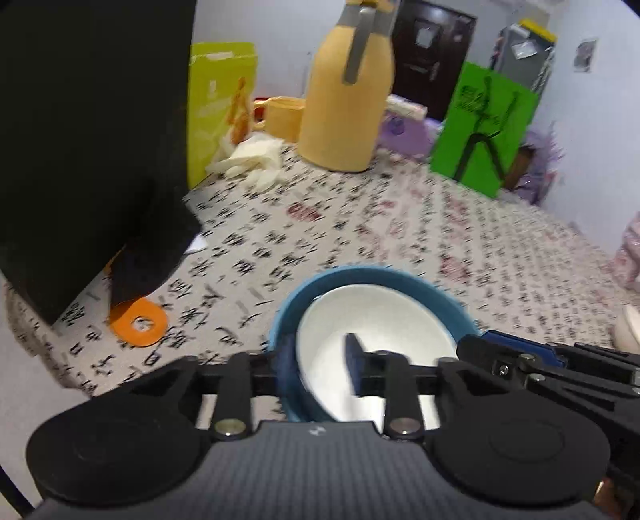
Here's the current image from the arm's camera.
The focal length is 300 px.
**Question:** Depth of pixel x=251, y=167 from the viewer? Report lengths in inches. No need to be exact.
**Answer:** About 17 inches.

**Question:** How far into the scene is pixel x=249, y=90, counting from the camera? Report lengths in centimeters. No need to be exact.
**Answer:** About 43 centimeters.

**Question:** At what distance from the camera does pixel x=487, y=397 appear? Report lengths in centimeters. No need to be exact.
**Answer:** About 6 centimeters.

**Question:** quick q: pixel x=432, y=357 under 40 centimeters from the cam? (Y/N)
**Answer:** Y.

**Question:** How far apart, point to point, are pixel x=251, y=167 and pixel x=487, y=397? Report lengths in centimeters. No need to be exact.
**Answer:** About 42 centimeters.

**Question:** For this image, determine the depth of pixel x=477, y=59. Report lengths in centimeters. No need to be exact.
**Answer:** About 318 centimeters.

